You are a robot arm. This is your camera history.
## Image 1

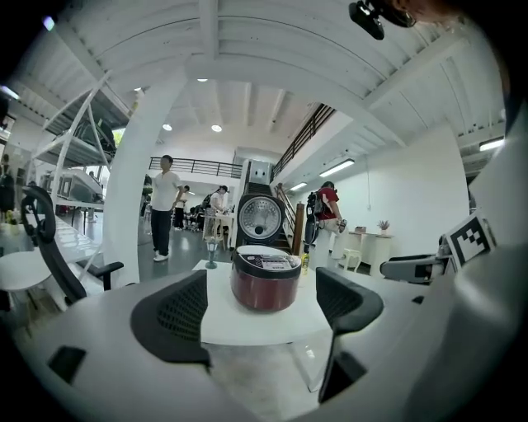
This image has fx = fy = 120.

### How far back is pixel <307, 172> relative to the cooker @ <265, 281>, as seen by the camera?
3.55 metres

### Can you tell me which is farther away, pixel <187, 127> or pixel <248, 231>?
pixel <187, 127>

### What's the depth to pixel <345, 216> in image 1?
2.91 metres

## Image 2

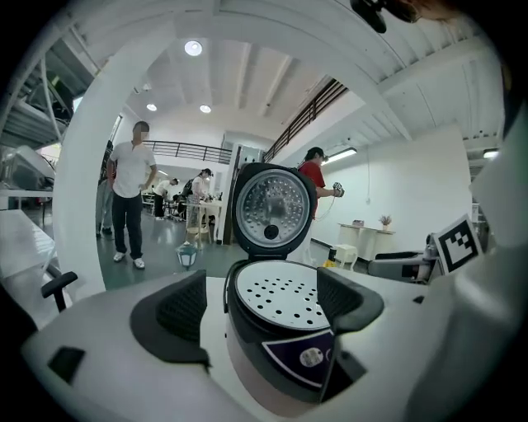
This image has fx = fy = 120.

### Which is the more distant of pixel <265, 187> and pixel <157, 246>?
pixel <157, 246>

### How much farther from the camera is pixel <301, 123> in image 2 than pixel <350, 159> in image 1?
0.60 metres

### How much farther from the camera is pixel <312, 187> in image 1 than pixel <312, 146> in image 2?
1.77 metres

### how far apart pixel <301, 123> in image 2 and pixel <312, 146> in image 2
0.95 metres

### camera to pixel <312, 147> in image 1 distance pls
2.58 metres

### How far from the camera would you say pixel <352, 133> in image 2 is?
1.96 metres

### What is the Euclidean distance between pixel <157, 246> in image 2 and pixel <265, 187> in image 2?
2.19 metres

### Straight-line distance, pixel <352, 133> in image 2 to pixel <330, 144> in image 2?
0.61 metres

